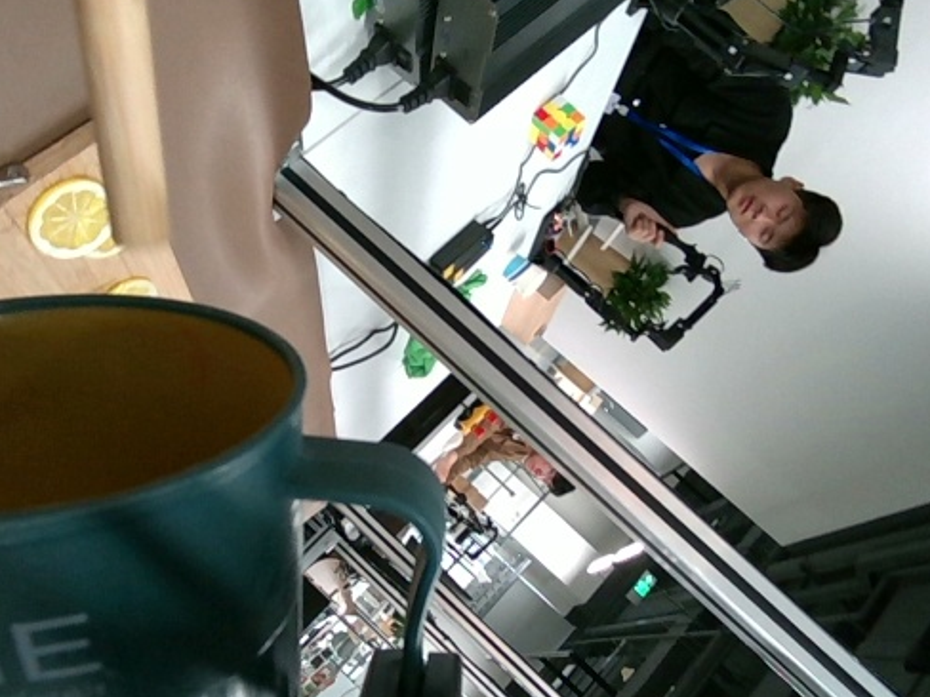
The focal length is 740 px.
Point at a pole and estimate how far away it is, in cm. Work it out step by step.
Position in the image: (124, 111)
Edge pixels: (93, 114), (157, 106)
Apparent size = sqrt((157 - 93)^2 + (114 - 106)^2) = 64 px
Real size: about 1.3 cm
Depth = focal length * real size / apparent size = 740 * 1.3 / 64 = 15.0 cm
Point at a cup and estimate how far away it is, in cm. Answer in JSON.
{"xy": [56, 604], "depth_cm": 9.5}
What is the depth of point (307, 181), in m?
0.64
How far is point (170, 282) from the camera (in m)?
0.61
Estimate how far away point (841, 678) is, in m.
0.56
